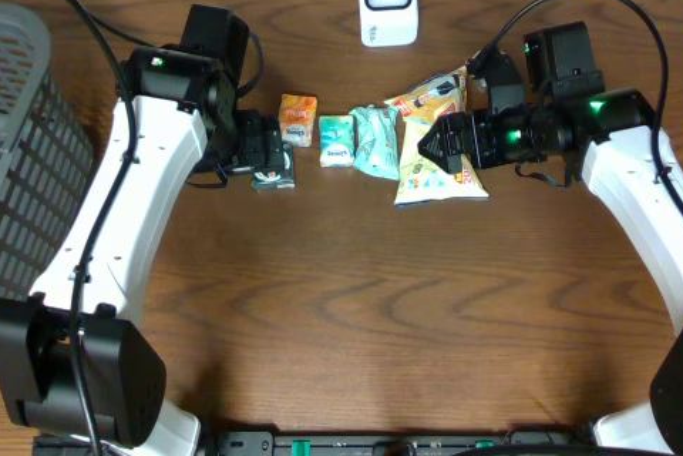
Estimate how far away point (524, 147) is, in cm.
68.6
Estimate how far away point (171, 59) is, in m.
0.532
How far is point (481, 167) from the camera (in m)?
0.707
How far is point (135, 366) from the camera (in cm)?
43.8
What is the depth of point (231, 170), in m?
0.704
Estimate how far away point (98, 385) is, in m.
0.421
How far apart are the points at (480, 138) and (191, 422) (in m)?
0.425
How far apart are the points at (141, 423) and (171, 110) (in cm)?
23.3
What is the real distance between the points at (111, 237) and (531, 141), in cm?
43.3
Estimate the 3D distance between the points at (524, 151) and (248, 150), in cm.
29.5
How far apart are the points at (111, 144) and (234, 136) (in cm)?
17.9
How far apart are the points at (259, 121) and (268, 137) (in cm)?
2.4
